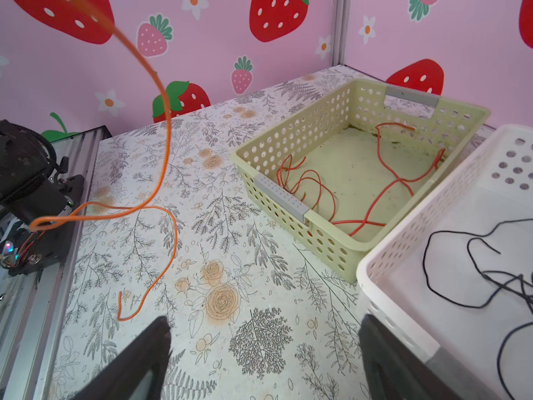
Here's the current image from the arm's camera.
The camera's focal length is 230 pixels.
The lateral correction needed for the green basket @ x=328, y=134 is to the right.
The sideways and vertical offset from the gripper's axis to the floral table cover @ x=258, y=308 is 5 millimeters left and 127 millimeters down.
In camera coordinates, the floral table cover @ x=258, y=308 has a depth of 252 millimeters.
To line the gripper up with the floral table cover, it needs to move 5 millimeters left.
